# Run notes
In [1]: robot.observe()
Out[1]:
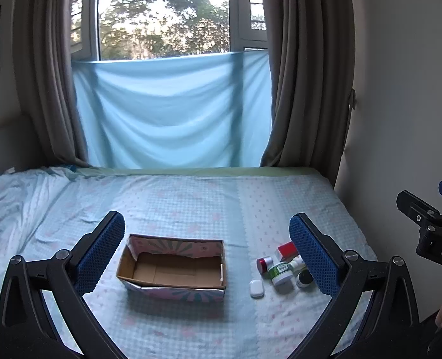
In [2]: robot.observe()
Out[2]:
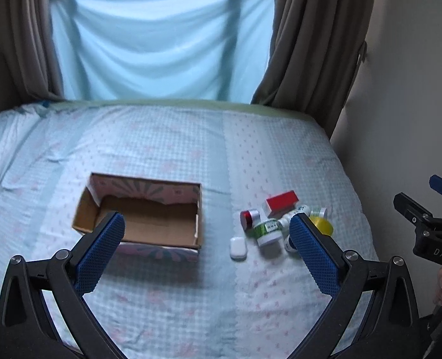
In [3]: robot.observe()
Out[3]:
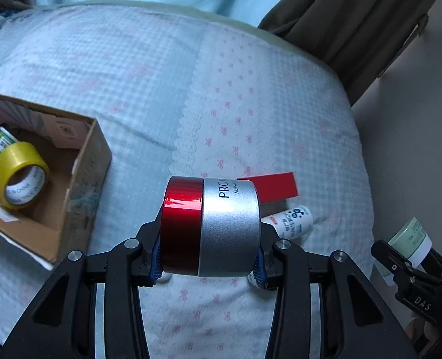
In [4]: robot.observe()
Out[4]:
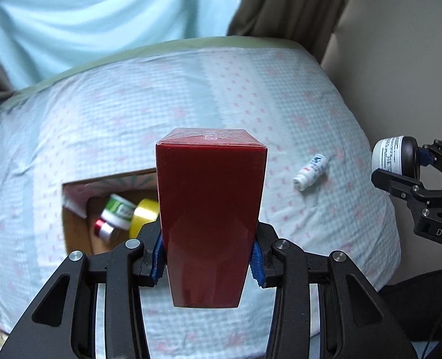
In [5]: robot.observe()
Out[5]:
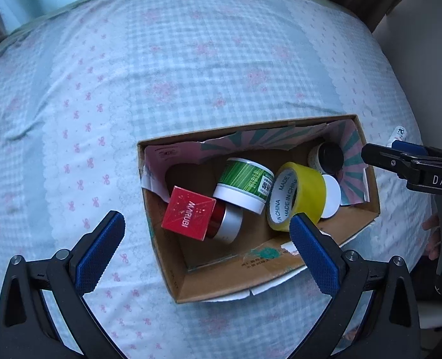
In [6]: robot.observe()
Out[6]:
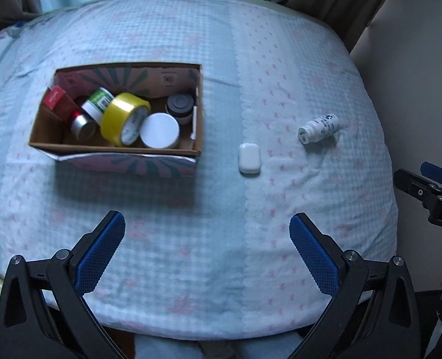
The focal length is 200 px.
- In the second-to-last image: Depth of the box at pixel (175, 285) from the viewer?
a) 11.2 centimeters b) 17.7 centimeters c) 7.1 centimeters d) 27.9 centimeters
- b) 17.7 centimeters
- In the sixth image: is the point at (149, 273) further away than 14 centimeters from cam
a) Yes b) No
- a) Yes
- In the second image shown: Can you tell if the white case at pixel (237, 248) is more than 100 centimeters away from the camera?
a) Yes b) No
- b) No
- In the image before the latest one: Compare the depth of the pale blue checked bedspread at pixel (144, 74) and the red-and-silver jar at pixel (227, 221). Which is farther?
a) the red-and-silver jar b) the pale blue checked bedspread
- b) the pale blue checked bedspread
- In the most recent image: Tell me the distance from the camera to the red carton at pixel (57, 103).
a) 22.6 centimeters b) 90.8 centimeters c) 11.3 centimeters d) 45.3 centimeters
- a) 22.6 centimeters
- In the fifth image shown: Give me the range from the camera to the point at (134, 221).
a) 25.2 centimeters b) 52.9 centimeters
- a) 25.2 centimeters
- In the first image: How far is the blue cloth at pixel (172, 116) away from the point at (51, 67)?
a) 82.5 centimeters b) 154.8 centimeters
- a) 82.5 centimeters
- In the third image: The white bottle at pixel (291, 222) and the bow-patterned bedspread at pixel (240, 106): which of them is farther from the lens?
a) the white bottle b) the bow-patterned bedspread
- b) the bow-patterned bedspread
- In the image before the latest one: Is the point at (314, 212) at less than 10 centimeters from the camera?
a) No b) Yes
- a) No
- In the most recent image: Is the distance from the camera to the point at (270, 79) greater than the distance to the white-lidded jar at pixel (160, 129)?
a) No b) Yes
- b) Yes
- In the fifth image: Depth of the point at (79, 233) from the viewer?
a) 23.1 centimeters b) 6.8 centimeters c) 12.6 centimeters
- a) 23.1 centimeters
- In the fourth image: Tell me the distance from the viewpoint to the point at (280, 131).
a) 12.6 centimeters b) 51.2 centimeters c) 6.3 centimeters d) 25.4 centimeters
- b) 51.2 centimeters
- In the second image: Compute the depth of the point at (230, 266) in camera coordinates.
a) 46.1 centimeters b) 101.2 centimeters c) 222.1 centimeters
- a) 46.1 centimeters
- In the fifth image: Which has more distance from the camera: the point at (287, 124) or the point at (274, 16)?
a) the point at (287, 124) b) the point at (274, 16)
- b) the point at (274, 16)
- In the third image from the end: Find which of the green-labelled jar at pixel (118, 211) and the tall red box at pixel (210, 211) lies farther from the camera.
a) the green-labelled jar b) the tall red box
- a) the green-labelled jar
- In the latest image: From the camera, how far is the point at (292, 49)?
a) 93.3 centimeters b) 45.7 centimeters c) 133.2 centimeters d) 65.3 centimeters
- b) 45.7 centimeters
